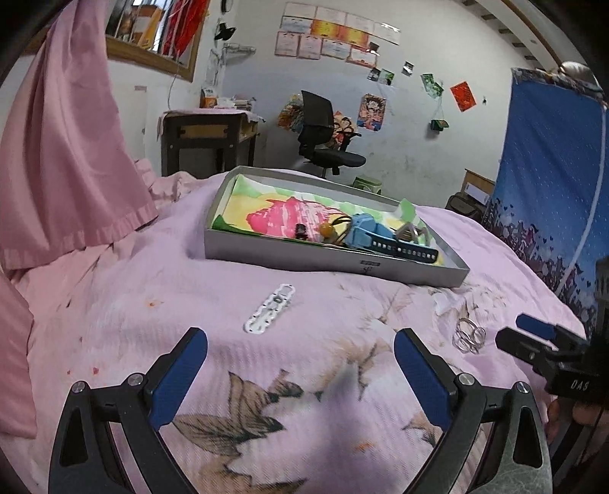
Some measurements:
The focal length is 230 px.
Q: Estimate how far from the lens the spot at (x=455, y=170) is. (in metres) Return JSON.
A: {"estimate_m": 2.168}
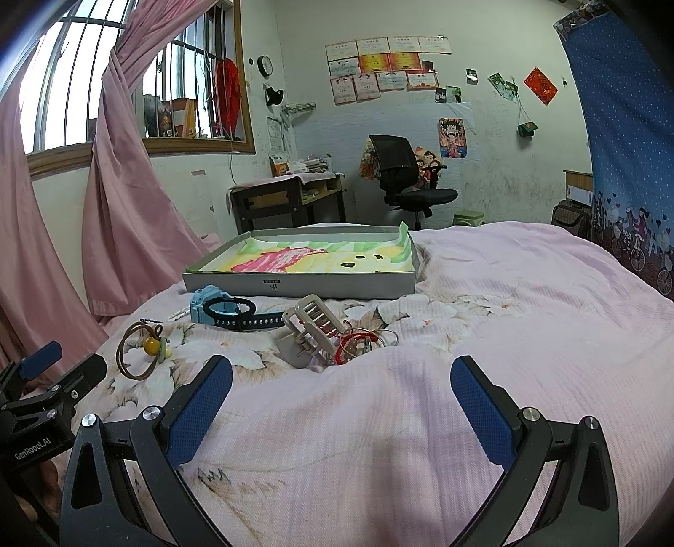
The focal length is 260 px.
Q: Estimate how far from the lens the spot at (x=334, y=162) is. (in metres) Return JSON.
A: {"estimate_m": 2.154}
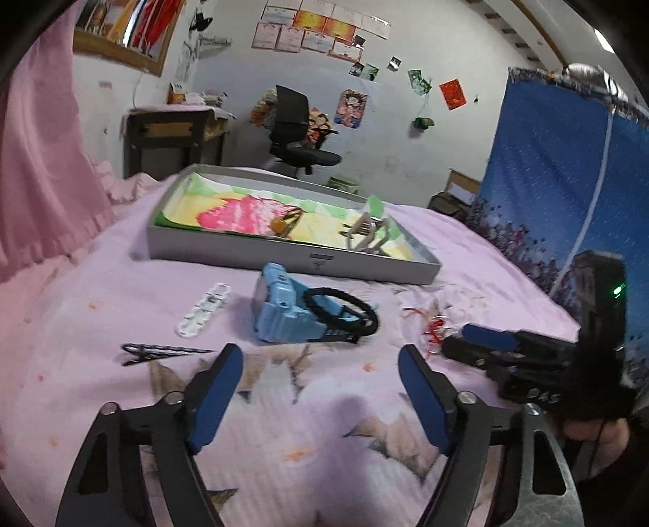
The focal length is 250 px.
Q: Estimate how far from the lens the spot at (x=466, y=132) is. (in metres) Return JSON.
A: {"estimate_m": 2.161}
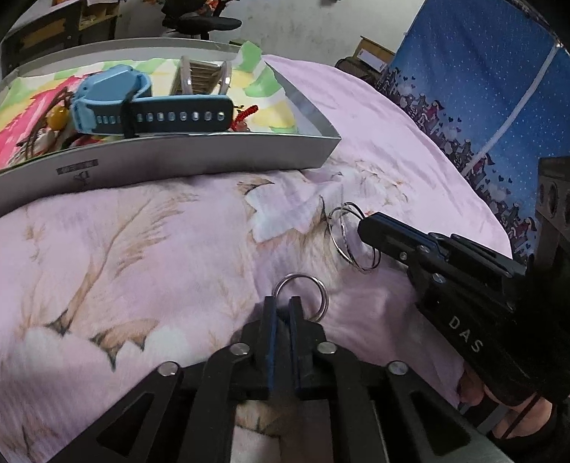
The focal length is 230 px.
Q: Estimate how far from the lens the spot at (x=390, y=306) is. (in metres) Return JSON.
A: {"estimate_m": 0.115}
